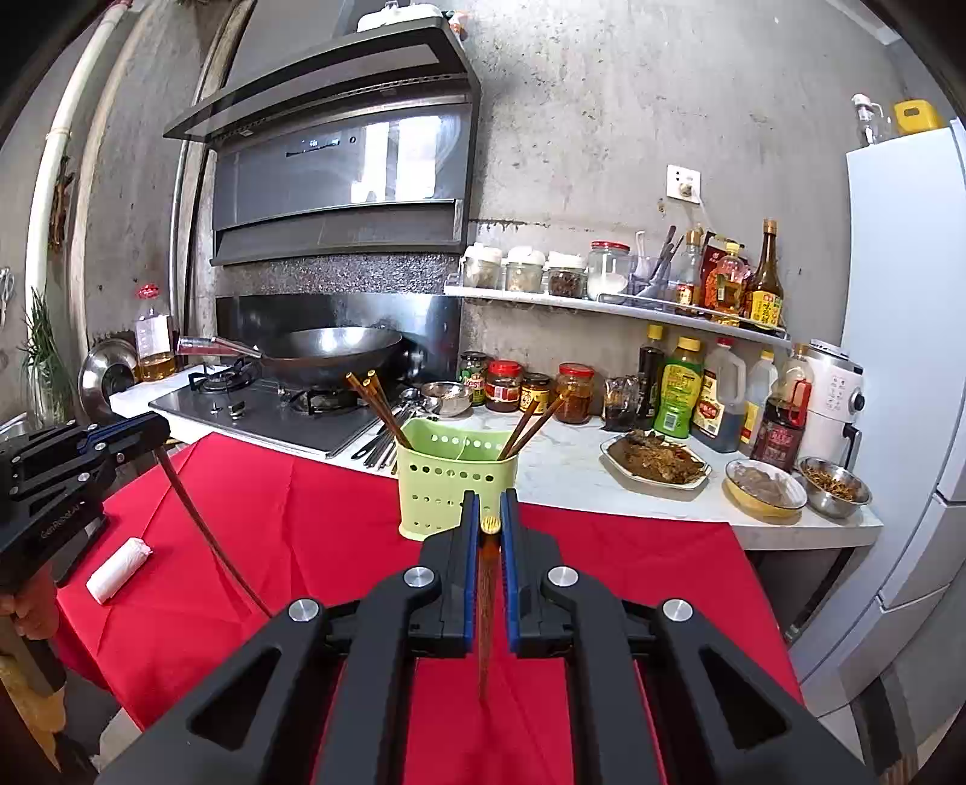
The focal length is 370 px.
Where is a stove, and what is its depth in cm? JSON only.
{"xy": [330, 426], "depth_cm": 72.1}
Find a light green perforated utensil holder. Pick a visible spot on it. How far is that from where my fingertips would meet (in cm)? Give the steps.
Where the fingertips would meet: pixel (490, 515), depth: about 12.9 cm
Light green perforated utensil holder: pixel (447, 462), depth: about 40.3 cm
Ahead = object depth - fingertip depth = 40.3 - 12.9 = 27.4 cm
Right of the fingertips: about -4.5 cm
Down from the fingertips: about 1.8 cm
Total distance = sqrt(ahead^2 + right^2 + down^2) = sqrt(27.4^2 + (-4.5)^2 + 1.8^2) = 27.8 cm
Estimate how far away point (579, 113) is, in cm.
67.1
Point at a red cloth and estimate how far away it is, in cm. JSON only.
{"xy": [303, 527], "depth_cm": 43.8}
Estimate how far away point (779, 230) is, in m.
0.65
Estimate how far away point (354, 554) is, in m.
0.41
